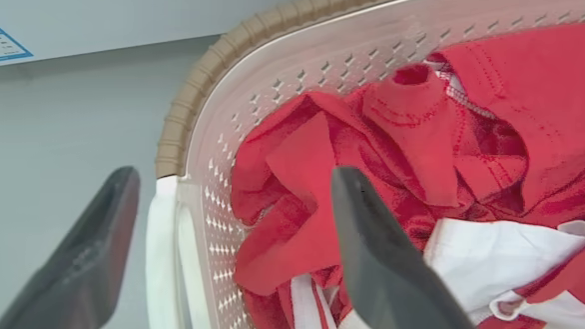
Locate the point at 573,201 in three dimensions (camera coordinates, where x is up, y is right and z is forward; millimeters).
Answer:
(-15, 116, 212)

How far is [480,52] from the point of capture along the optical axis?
0.693ft

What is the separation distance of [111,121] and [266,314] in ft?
0.590

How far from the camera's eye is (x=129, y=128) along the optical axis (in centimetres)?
31.3

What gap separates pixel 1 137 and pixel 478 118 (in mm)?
285

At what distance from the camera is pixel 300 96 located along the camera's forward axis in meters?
0.204

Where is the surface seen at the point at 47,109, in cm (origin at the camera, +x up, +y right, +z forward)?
(3.7, -16.4, 30.8)

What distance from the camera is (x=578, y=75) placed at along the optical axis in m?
0.212

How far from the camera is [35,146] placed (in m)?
0.303

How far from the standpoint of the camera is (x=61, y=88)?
0.312 m

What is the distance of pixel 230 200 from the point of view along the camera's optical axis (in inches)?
8.14

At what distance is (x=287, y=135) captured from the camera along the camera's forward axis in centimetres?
20.3

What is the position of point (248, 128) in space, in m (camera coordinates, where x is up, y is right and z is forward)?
(0.015, -0.018, 0.202)

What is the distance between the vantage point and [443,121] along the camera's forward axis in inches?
7.96
